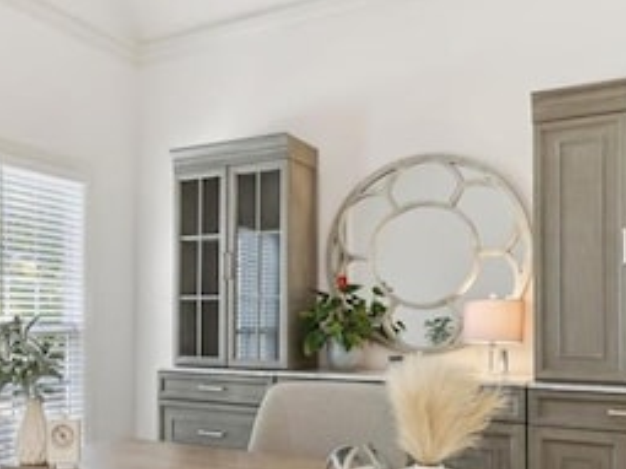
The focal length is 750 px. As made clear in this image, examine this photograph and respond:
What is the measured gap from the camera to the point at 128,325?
185 inches

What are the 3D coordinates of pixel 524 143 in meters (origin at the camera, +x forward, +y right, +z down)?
(4.03, 1.00, -0.42)

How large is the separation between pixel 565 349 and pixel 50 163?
2798mm

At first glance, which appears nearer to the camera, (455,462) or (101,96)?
(455,462)

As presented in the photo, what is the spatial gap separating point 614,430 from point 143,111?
11.0 feet

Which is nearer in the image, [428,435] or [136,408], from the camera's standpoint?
[428,435]

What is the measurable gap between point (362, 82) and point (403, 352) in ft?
5.00

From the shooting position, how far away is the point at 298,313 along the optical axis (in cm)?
409

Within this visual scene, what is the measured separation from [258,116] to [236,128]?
6.2 inches

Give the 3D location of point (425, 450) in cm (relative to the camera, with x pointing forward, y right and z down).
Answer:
(171, 25, 49)

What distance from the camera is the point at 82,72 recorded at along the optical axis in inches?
178

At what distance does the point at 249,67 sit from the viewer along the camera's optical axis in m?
4.75

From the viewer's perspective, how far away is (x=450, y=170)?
415 cm

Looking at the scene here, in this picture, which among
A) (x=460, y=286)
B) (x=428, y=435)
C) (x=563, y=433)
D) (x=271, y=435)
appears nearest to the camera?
(x=428, y=435)

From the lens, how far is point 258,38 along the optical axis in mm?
4734

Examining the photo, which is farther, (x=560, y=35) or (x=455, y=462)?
(x=560, y=35)

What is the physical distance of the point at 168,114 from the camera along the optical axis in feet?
16.1

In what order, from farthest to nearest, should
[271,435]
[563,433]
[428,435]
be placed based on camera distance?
[563,433] > [271,435] > [428,435]

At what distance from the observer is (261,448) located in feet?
8.53

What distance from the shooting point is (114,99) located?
4788 mm

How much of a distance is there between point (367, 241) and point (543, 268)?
106 cm

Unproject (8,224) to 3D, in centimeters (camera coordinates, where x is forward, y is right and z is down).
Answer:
(383, -164, -6)

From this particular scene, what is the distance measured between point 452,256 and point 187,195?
1502 millimetres
